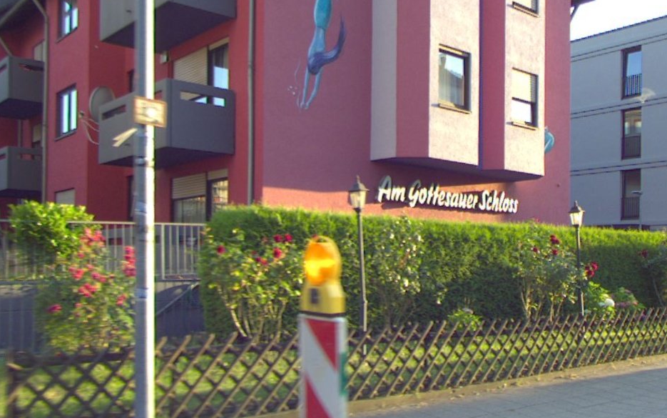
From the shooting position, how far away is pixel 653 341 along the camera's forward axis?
1127 cm

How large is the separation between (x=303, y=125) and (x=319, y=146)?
1.82ft

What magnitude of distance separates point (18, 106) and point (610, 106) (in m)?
26.6

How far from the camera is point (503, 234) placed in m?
13.1

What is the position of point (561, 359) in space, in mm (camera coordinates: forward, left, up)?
(9134, -3022, -1903)

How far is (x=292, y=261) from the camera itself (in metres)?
8.60

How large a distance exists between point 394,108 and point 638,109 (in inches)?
980

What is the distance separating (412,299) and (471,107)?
6.25 meters

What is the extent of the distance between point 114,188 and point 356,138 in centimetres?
742

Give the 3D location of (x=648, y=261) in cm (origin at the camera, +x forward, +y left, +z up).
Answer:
(1597, -726, -117)

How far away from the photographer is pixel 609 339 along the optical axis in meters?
9.85

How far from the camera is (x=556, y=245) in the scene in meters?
12.7

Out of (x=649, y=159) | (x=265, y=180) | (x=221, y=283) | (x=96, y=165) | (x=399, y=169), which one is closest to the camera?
(x=221, y=283)

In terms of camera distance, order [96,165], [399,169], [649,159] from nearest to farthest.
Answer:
[399,169] < [96,165] < [649,159]

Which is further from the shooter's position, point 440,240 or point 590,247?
point 590,247

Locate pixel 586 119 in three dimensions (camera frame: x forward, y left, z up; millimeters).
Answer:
(36225, -13051, 4397)

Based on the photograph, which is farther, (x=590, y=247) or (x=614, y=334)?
(x=590, y=247)

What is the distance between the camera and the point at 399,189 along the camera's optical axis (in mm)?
16319

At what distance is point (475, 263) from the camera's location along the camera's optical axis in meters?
12.6

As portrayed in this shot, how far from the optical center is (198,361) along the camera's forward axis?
234 inches

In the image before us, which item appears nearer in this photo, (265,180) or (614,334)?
(614,334)

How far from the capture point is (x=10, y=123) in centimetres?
2721

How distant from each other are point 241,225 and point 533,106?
10558 mm
